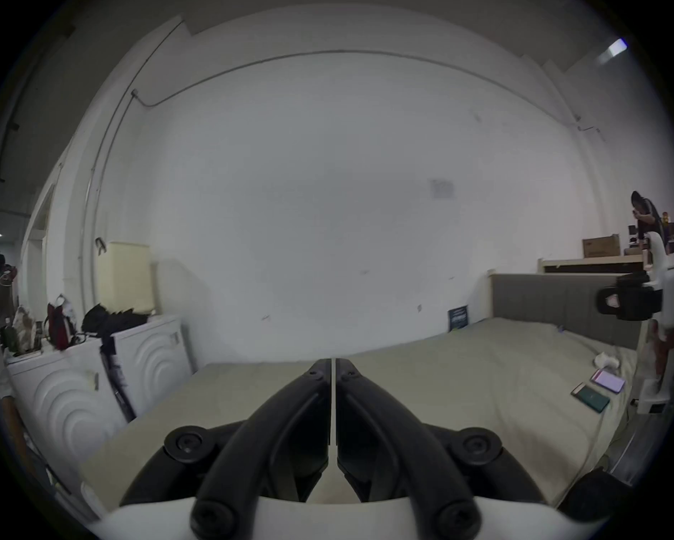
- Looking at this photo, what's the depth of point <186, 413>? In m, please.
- roughly 0.53m
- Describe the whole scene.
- A black two-fingered gripper points toward a wide bed with a plain, pale cover, set against a bare white wall. Two white appliances with round, ridged fronts stand on the left with dark items on top, and a grey headboard is on the right. Two flat, phone-like objects and a small crumpled white item lie on the right side of the bed.
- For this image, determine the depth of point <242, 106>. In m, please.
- roughly 1.25m
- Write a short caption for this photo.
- Robot gripper over a bed beside a white wall
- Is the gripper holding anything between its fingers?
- No, it's empty.
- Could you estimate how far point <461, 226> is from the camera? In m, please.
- roughly 1.31m
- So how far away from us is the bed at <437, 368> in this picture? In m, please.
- roughly 0.83m
